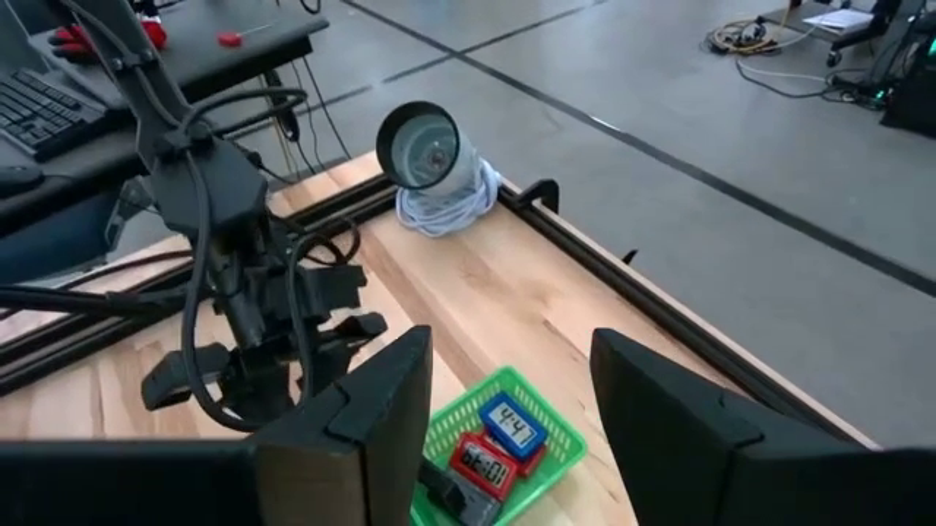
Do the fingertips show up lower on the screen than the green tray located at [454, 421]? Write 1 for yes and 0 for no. 0.
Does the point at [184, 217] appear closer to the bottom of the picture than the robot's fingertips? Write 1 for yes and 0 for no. 0.
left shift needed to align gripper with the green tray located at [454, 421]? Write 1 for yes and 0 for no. 1
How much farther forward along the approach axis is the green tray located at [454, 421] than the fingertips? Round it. 0.28 metres from the fingertips.
